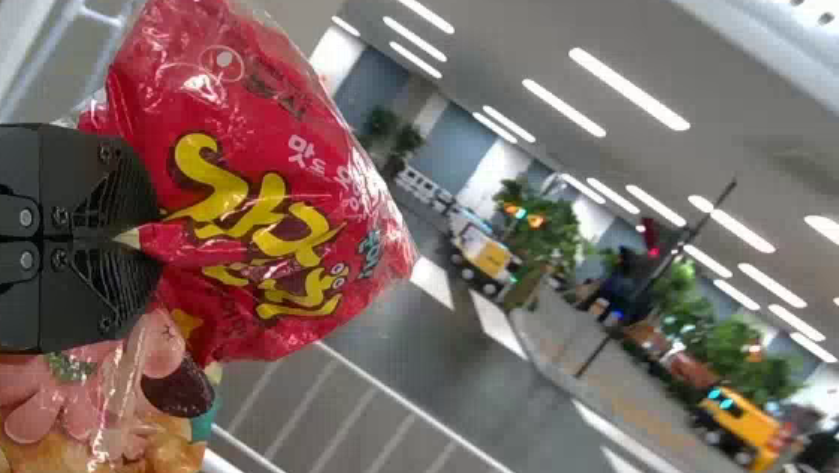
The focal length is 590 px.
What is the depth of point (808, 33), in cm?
27.8
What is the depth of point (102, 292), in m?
0.150
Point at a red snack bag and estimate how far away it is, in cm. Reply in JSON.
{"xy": [281, 235], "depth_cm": 19.6}
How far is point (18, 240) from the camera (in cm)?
12.2
